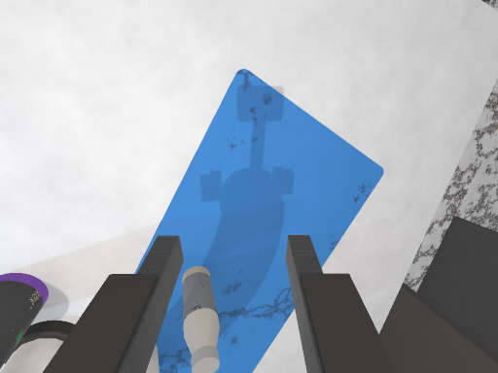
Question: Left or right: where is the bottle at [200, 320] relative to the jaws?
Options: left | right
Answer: left

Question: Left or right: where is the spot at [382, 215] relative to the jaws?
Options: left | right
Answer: right

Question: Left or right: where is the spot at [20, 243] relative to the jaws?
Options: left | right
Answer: left

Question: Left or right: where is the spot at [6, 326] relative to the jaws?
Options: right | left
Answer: left

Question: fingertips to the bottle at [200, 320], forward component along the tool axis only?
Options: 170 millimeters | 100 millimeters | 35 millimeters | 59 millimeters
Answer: 59 millimeters

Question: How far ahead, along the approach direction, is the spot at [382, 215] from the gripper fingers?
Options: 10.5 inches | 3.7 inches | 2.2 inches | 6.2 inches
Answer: 10.5 inches

